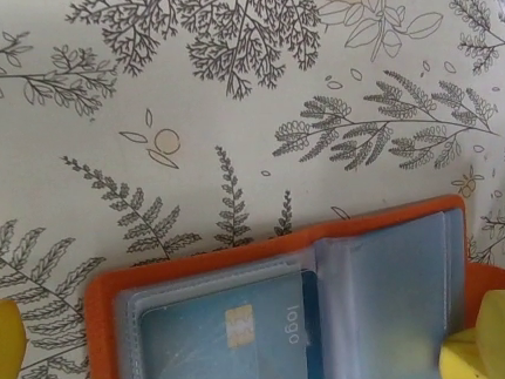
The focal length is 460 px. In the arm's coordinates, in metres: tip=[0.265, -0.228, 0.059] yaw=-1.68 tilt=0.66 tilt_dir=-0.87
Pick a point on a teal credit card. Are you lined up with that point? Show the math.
Teal credit card: at (232, 356)
Where the gripper would land, going straight down: (190, 280)
Offset right in the image ≈ 0.013 m
Offset up in the image ≈ -0.023 m
Image right, in the arm's axes = (cos(yaw), sin(yaw)) = (cos(-1.68), sin(-1.68)) = (-0.109, -0.994)
Image up, in the arm's axes = (-sin(yaw), cos(yaw)) = (0.994, -0.109)
Move = offset right * image right + offset up * image up = 0.013 * (-0.109, -0.994) + (-0.023) * (0.994, -0.109) = (-0.024, -0.010) m
Target = tip + move = (0.265, -0.228) + (-0.024, -0.010) = (0.241, -0.238) m
Distance to move = sqrt((-0.024)^2 + (-0.010)^2) = 0.026 m
Lined up (within 0.02 m)? 0.026 >= 0.02, so no
